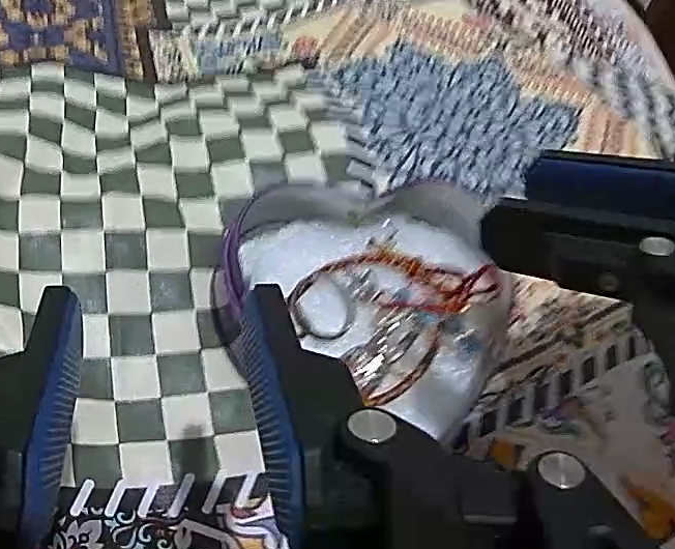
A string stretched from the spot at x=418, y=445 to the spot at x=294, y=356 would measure 3 cm.
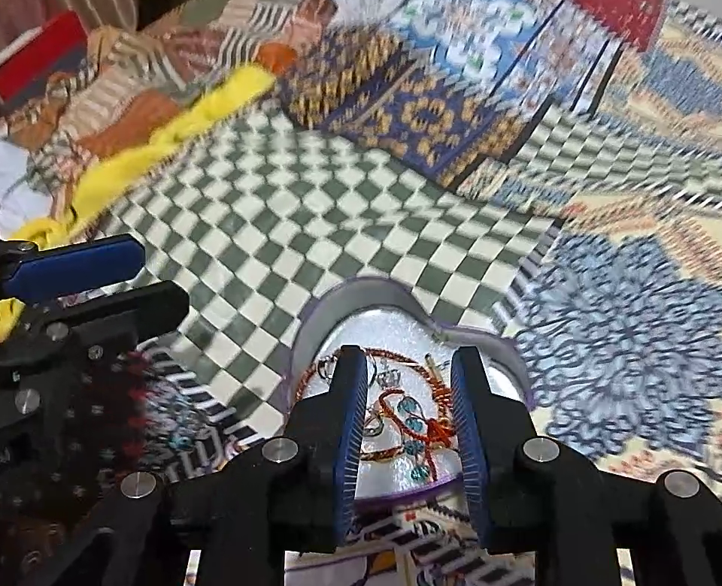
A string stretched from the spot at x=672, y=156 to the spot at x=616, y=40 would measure 20 cm.
